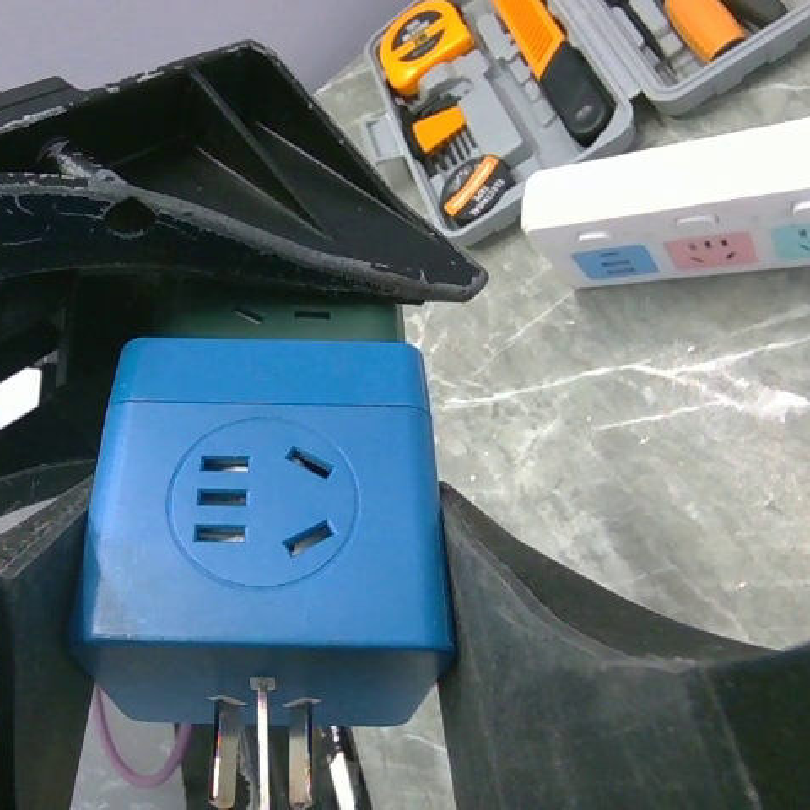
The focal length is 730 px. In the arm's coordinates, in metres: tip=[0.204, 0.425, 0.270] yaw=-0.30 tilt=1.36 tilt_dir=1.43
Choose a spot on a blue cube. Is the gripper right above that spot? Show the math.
Blue cube: at (262, 566)
Where the gripper would land: (270, 493)
Offset right in the image ≈ 0.022 m
Offset up in the image ≈ -0.023 m
Image right, in the arm's axes = (cos(yaw), sin(yaw)) = (cos(-0.30), sin(-0.30)) = (0.955, -0.296)
Image up, in the arm's axes = (-sin(yaw), cos(yaw)) = (0.296, 0.955)
Move = offset right * image right + offset up * image up = 0.022 * (0.955, -0.296) + (-0.023) * (0.296, 0.955) = (0.014, -0.028) m
Target = tip + move = (0.204, 0.425) + (0.014, -0.028) = (0.218, 0.397) m
Distance to move = sqrt(0.014^2 + (-0.028)^2) = 0.031 m
Lined up (within 0.02 m)? 0.031 >= 0.02, so no
